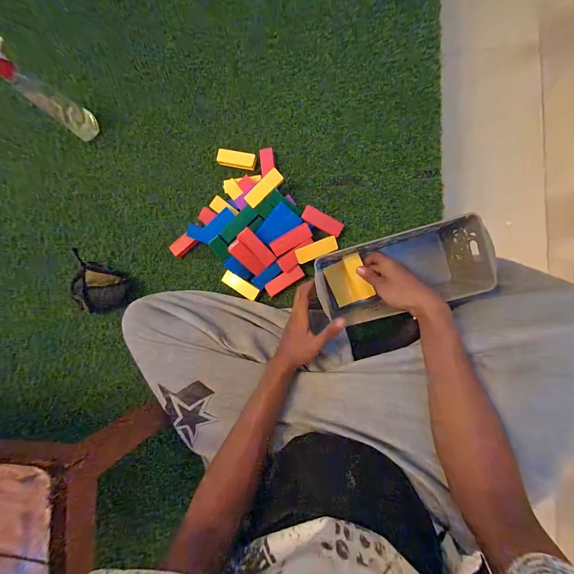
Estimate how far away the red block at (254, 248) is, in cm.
52.5
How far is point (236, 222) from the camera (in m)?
0.53
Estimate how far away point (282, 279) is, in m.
0.54
